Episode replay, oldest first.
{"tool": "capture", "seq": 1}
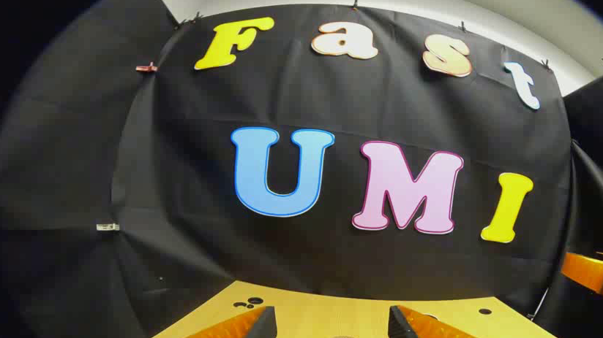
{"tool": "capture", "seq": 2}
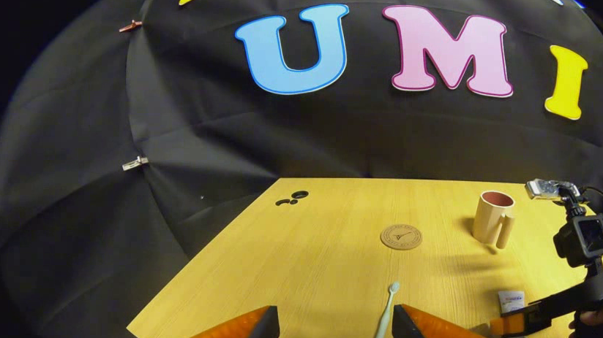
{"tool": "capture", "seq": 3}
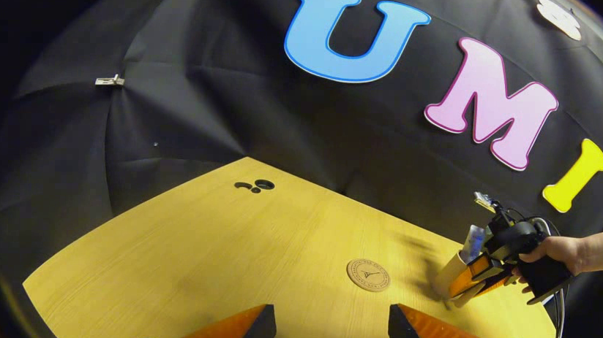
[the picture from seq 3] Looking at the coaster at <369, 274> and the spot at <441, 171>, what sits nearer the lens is the coaster at <369, 274>.
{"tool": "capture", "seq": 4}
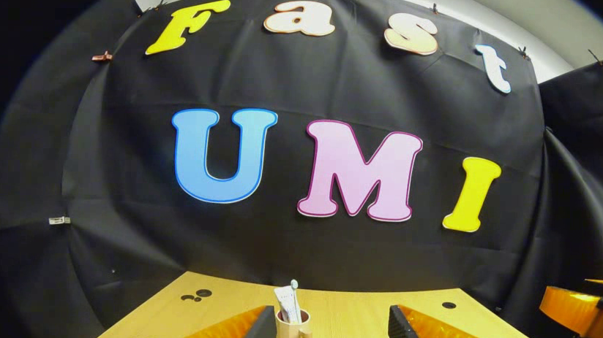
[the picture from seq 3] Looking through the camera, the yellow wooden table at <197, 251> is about 31.2 cm away.
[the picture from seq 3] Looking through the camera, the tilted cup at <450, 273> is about 34.4 cm away.
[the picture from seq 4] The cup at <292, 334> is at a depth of 36.8 cm.
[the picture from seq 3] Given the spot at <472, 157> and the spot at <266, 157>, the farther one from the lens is the spot at <266, 157>.
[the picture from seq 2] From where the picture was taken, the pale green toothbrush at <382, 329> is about 22.9 cm away.
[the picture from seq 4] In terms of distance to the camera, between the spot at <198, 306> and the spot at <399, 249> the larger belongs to the spot at <399, 249>.
